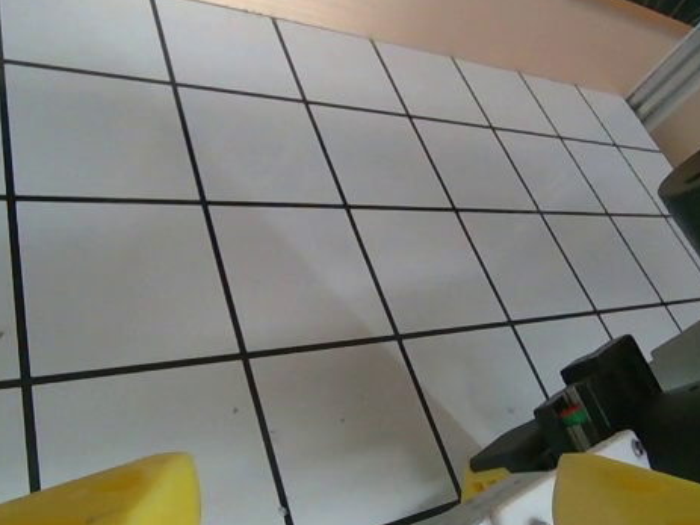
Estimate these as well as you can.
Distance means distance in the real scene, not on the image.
Input: Find the distance between the spot at column 428, row 280 and the spot at column 236, row 466. No need to be exact. Write numbers in words.
Output: one hundred eighty-six millimetres
Input: What's the range from the camera to the spot at column 662, row 377? No need to be exact. Write numbers in words.
Output: two hundred fifty-nine millimetres
Input: Now find how far the spot at column 151, row 132 is from the spot at column 616, row 56. No need to be exact. Write numbers in words.
Output: five hundred sixty-three millimetres
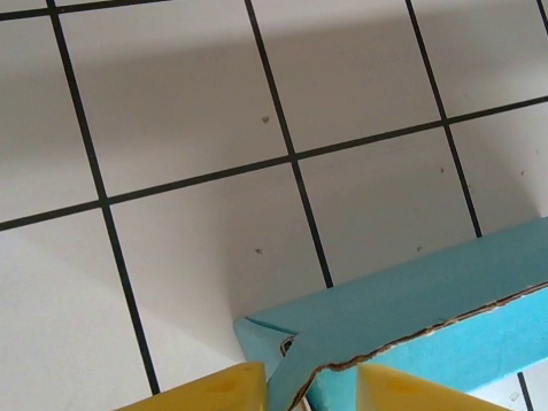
Input: Find the distance between the spot at column 260, row 218 and the spot at column 23, row 163. No need to be exact. Write numbers in words.
Output: one hundred seventeen millimetres
Input: What's the range from the camera to the spot at column 439, row 26? No need to be exact. Write numbers in words.
Output: two hundred eighty-one millimetres
Input: Now find how far the spot at column 333, row 142 is from the spot at column 125, row 8. No need to be exact. Write numbers in words.
Output: one hundred thirty millimetres
